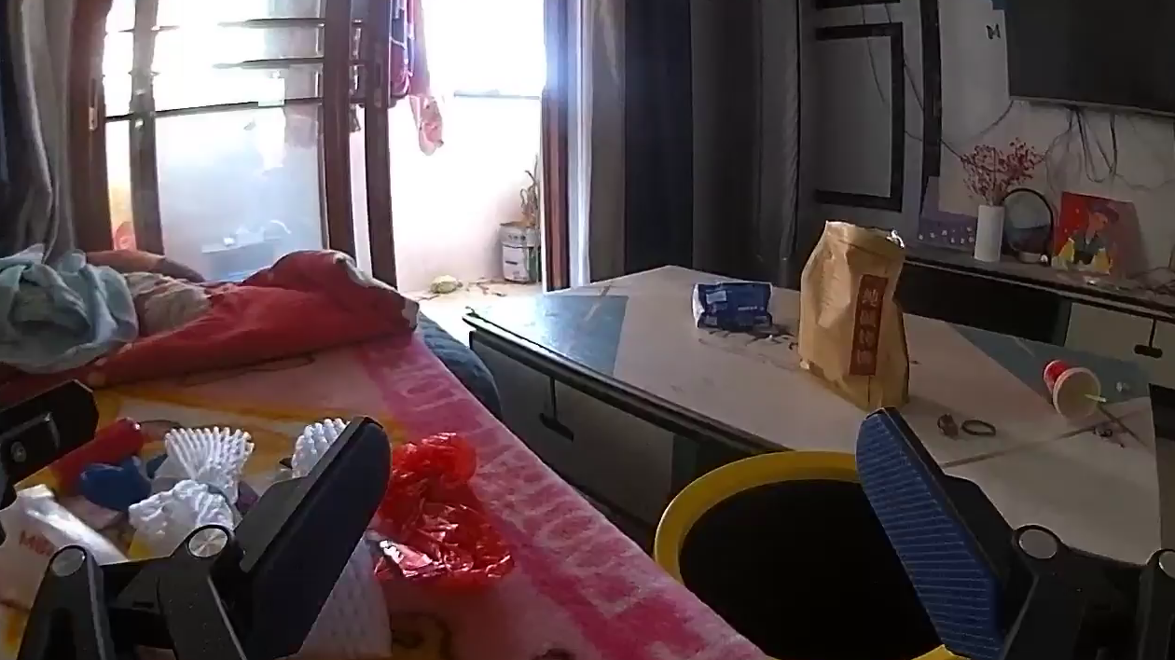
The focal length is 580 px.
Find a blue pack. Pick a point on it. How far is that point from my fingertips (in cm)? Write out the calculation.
Where the fingertips would meet: at (621, 426), depth ≈ 12.9 cm
Blue pack: at (732, 302), depth ≈ 114.5 cm
Ahead = object depth - fingertip depth = 114.5 - 12.9 = 101.6 cm
Right of the fingertips ≈ 23.3 cm
Down from the fingertips ≈ 3.2 cm
Straight-line distance = √(ahead² + right² + down²) = √(101.6² + 23.3² + 3.2²) = 104.3 cm
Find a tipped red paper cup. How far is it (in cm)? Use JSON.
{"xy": [1072, 387], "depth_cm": 63.6}
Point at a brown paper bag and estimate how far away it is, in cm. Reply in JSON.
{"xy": [853, 328], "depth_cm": 75.1}
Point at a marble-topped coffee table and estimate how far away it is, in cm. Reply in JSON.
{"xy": [710, 384], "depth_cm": 87.1}
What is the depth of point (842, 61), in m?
2.296
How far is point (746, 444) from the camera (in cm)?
70.8
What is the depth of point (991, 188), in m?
1.818
